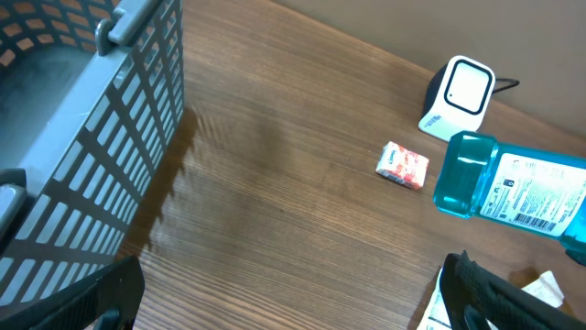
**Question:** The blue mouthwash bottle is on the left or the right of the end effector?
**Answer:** right

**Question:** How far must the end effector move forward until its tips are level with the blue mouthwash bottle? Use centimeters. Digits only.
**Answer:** 12.8

